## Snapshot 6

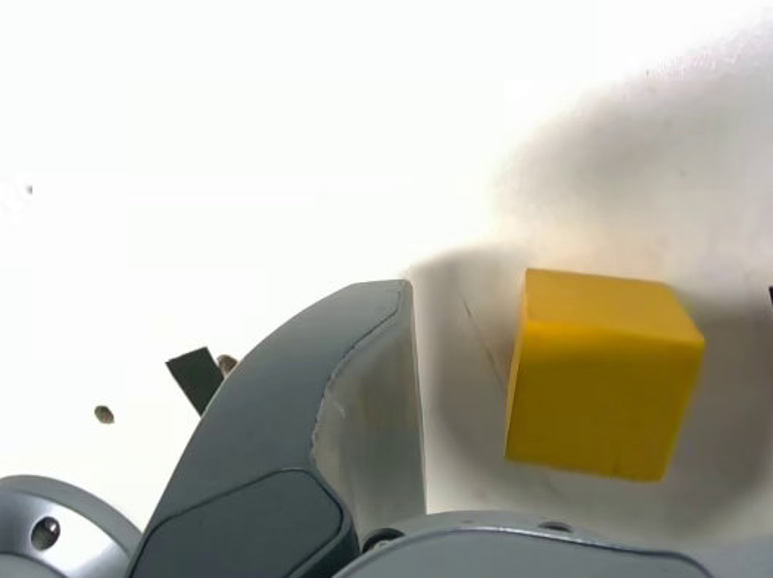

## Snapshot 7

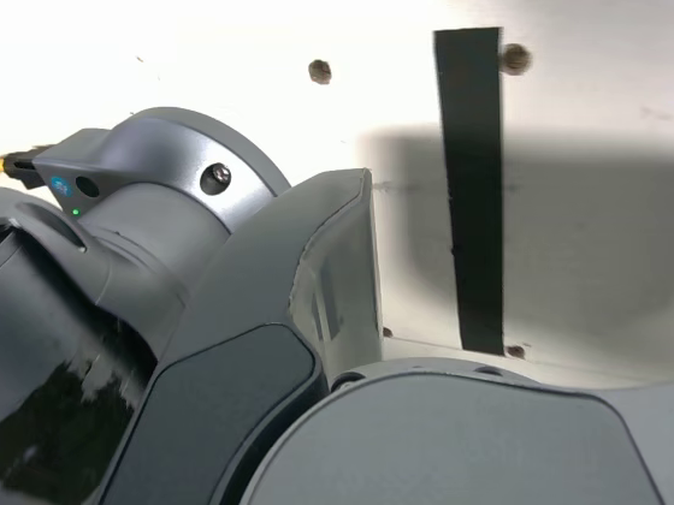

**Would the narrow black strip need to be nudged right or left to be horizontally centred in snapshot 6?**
right

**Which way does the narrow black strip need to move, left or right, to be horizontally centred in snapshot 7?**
left

